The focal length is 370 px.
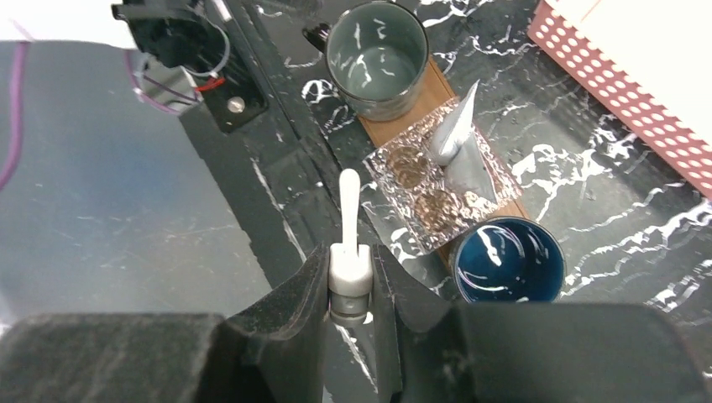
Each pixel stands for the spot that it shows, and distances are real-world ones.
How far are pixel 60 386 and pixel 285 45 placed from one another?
1.542ft

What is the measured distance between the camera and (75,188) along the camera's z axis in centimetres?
49.2

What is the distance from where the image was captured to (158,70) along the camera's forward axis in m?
0.47

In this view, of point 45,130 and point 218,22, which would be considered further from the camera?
point 45,130

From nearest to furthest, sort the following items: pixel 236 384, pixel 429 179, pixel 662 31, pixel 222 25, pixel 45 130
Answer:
pixel 236 384 → pixel 429 179 → pixel 662 31 → pixel 222 25 → pixel 45 130

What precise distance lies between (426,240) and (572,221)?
7.68 inches

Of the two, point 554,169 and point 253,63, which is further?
point 253,63

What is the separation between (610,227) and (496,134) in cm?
15.7

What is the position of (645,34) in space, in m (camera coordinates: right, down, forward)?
(0.305, -0.181, 0.380)

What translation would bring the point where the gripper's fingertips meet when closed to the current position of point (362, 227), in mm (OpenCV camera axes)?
(15, 10, 291)

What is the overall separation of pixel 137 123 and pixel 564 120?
52.4cm

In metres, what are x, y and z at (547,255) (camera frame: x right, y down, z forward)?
(0.165, 0.044, 0.313)

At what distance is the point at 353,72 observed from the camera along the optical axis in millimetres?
392

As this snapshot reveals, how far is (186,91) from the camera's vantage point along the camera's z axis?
465 mm

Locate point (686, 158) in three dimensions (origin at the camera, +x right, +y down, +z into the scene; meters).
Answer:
(0.318, -0.045, 0.347)

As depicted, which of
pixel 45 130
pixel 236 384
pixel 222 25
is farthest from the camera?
pixel 45 130

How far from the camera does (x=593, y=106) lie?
1.285 ft

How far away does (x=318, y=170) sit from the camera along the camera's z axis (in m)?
0.44

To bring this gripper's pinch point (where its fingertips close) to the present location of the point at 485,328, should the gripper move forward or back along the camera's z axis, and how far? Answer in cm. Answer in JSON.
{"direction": "back", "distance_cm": 11.7}

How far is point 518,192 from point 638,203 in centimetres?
18.7

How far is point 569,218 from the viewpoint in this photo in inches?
15.60

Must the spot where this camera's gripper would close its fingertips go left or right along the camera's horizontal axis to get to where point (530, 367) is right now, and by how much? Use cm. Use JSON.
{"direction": "right", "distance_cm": 2.2}

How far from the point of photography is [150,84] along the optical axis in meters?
0.47

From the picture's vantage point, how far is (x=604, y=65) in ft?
1.09

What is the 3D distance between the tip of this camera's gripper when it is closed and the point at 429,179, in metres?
0.18

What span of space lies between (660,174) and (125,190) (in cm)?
63.7

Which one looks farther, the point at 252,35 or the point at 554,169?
the point at 252,35
